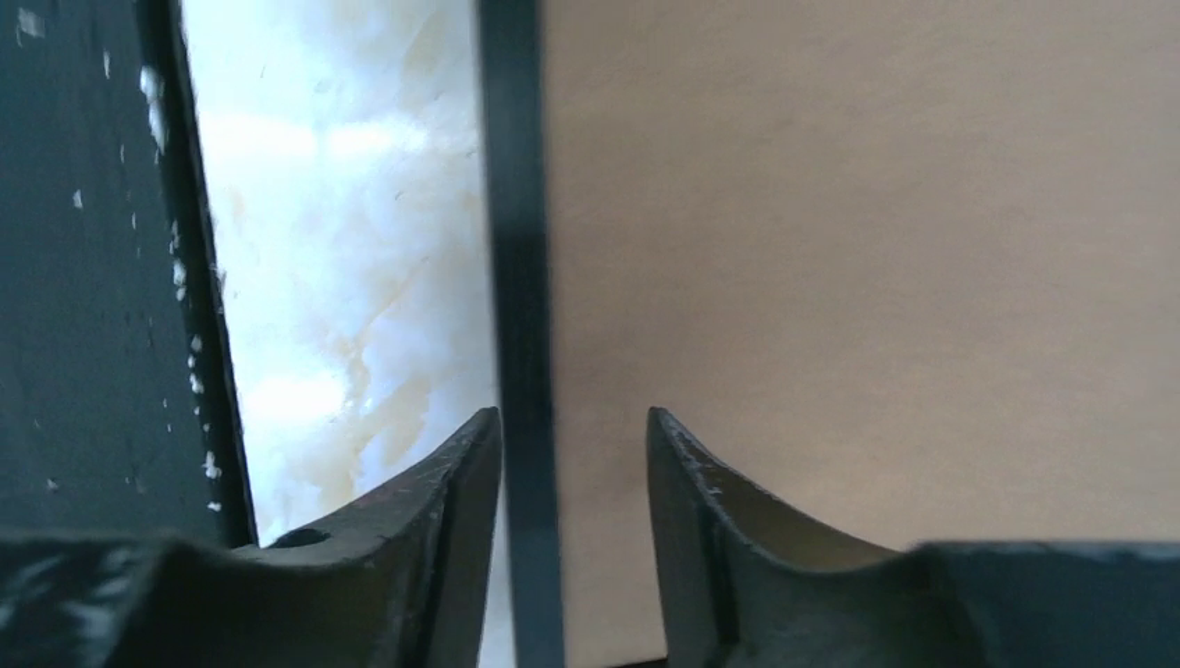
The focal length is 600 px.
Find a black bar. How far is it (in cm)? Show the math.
Position in the image: (509, 41)
Edge pixels: (496, 334), (548, 332)
Span in pixels = sqrt((548 - 496)^2 + (334 - 332)^2) = 52 px
True span: about 1.5 cm
Depth = focal length * true span / span in pixels = 600 * 1.5 / 52 = 17.3 cm
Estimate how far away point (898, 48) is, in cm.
17.4
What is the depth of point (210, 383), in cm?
16.2
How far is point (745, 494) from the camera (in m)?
0.092
